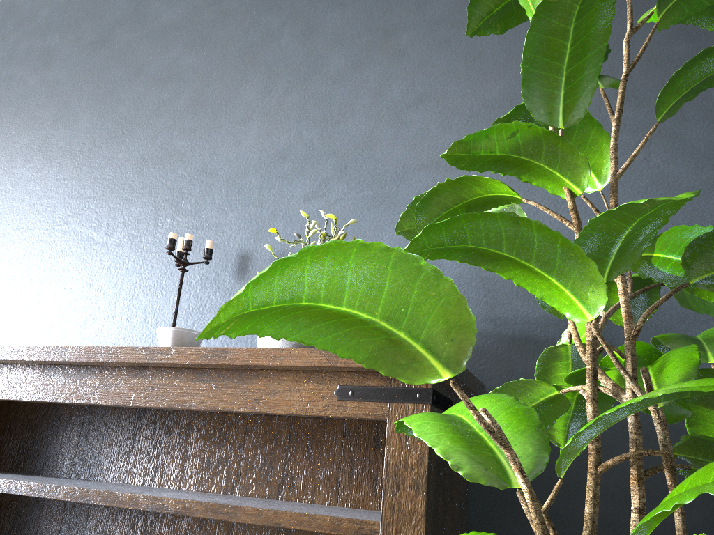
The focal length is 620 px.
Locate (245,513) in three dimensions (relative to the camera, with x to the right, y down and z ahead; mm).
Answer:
(-234, 497, 1299)

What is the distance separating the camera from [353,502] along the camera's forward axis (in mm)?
1576

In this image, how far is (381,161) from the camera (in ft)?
6.30

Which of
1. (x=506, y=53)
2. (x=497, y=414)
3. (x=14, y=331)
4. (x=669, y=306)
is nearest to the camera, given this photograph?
(x=497, y=414)

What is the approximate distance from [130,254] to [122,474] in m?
0.75

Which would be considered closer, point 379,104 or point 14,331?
point 379,104

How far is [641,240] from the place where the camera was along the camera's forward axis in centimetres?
77

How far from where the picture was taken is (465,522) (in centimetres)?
147

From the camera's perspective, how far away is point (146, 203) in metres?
2.21

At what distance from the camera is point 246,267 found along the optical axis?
1974 mm

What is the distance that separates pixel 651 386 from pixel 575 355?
28 cm

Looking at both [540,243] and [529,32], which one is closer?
[540,243]

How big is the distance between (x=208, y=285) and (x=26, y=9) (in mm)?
1856

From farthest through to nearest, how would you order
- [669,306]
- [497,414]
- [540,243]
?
[669,306]
[540,243]
[497,414]

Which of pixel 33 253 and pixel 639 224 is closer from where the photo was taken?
pixel 639 224

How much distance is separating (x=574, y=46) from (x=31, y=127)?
7.82 feet

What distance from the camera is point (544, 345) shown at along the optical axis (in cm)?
158

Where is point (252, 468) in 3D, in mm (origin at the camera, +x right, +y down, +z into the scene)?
(-287, 527, 1702)

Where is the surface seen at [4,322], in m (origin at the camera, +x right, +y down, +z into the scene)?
(-1.30, 0.17, 2.27)

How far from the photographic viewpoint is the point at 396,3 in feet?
6.89

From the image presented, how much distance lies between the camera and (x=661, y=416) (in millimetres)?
771

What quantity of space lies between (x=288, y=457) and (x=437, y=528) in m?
0.57

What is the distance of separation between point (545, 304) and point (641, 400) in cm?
52
